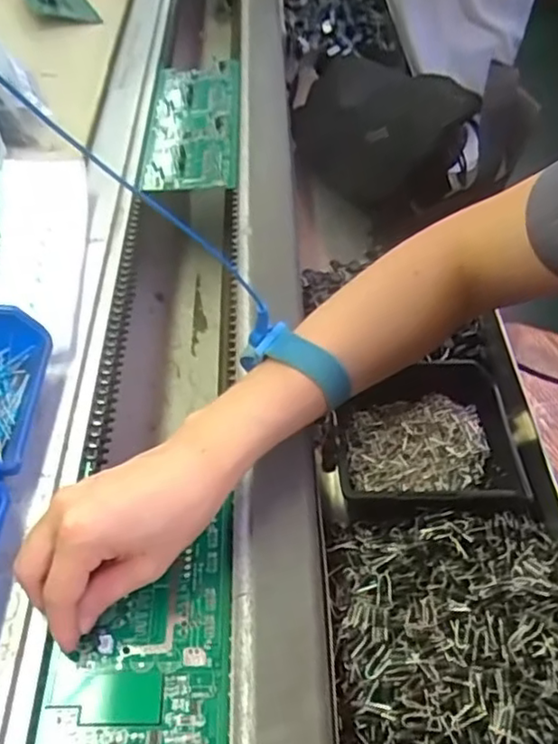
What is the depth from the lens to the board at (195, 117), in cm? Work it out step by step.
Edges: (189, 69), (189, 190)
True size across the view ≈ 12.9 cm
Apparent size = 190 − 69 = 121 px
Focal length ≈ 630 px
Depth = focal length × true size / apparent size = 630 × 12.9 / 121 = 67.2 cm
